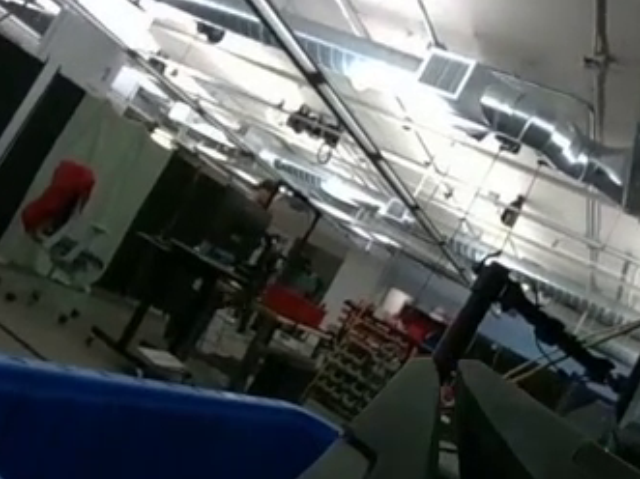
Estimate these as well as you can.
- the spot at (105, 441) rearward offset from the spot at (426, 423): 305 mm.
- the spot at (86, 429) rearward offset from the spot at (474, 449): 283 mm.
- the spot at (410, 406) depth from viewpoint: 82 mm.
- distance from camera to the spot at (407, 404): 83 mm.
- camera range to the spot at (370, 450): 69 mm.
